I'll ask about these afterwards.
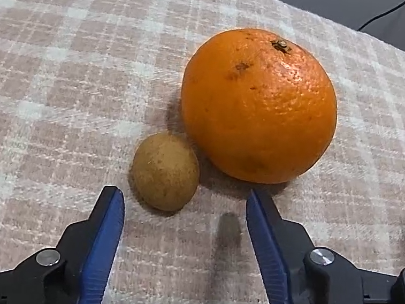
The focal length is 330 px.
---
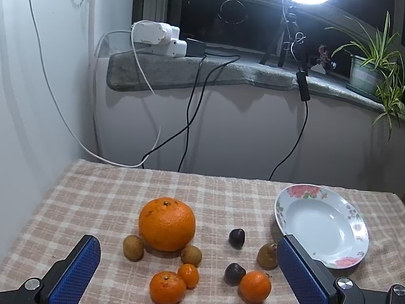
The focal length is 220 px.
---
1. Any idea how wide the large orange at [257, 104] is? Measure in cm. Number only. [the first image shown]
7
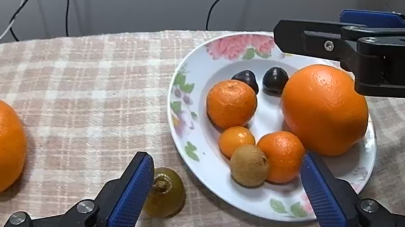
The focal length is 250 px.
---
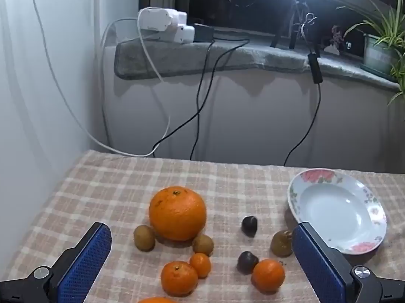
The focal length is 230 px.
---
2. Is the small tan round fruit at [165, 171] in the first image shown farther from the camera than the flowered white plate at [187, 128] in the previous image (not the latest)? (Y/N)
N
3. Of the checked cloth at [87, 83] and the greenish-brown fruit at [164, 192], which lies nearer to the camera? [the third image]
greenish-brown fruit
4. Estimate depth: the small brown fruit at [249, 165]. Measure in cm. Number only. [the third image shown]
15
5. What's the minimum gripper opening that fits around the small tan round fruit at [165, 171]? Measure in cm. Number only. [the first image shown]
3
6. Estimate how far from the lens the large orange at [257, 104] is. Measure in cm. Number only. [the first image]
12
